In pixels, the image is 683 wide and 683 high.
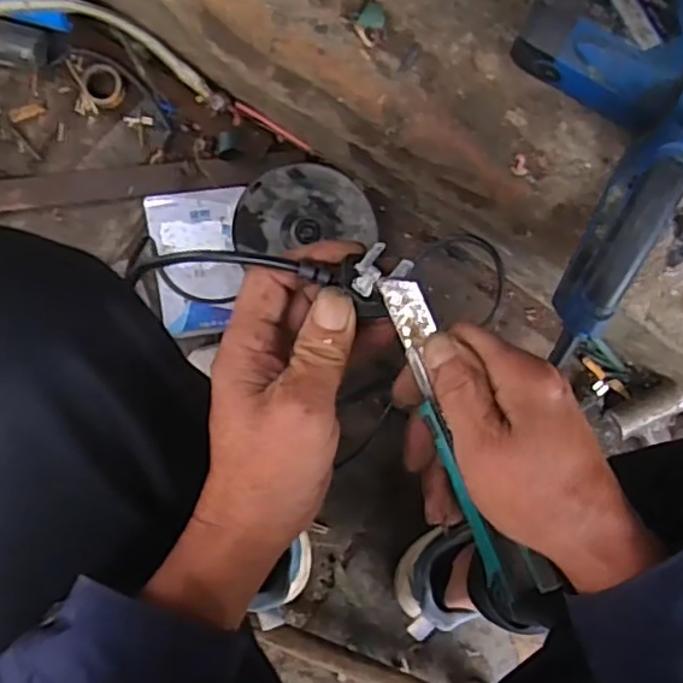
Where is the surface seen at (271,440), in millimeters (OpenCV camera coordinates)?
(-29, 44, 305)

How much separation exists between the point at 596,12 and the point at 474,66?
0.13 metres

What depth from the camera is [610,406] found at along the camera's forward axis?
30.18 inches

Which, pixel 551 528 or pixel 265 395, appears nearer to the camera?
pixel 551 528

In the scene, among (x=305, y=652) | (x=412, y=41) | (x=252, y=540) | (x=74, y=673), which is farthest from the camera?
(x=305, y=652)

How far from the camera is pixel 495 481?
286 millimetres

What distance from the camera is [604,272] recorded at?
518 millimetres

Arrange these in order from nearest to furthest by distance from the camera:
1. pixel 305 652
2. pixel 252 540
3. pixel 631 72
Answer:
pixel 252 540
pixel 631 72
pixel 305 652

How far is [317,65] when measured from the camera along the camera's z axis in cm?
64.7

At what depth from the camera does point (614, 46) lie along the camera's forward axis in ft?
1.74

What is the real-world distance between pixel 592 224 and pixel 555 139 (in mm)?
87

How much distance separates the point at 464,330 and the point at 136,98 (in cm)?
59.0

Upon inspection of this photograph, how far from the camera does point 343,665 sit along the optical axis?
2.365 ft

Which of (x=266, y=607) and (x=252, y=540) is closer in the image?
(x=252, y=540)

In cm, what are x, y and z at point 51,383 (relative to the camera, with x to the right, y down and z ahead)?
(-11.8, 1.8, 30.2)

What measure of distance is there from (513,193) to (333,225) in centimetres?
21.7

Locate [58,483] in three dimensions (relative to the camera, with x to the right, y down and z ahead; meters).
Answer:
(-0.118, 0.061, 0.307)

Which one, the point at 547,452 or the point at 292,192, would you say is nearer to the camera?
the point at 547,452

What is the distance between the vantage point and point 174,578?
0.31 meters

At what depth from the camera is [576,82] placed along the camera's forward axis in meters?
0.56

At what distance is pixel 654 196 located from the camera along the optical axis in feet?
1.65

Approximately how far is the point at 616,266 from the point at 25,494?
0.42 meters

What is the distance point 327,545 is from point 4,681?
0.50m
